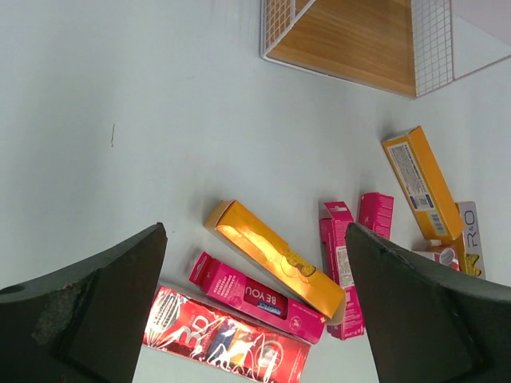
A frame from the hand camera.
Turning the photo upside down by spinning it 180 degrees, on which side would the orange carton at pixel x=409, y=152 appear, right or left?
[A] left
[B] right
A
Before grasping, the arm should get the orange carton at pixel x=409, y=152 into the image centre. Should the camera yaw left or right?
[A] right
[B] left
A
